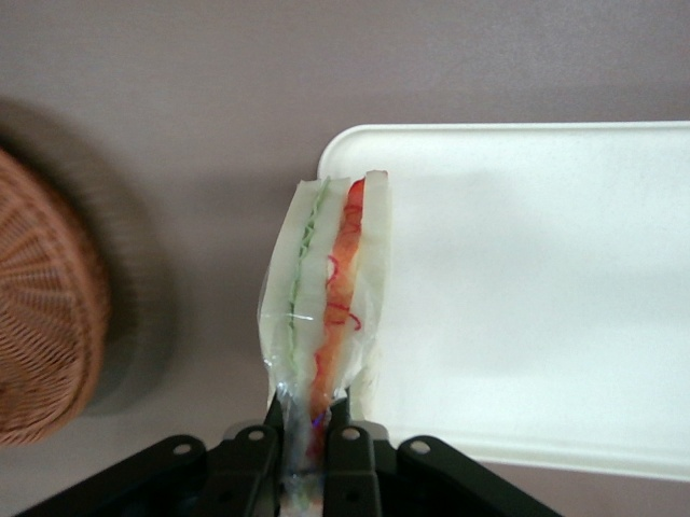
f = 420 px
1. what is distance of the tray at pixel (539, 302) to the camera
That's 301 mm.
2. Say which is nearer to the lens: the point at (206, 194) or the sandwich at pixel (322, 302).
The sandwich at pixel (322, 302) is the nearer one.
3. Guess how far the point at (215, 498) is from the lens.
Somewhere near 84 mm.
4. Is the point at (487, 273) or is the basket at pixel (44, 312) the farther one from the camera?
Looks like the basket at pixel (44, 312).
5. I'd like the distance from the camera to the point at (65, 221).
The camera is 285 mm from the point at (65, 221).
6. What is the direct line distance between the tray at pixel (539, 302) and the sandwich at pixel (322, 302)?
About 219 mm apart.
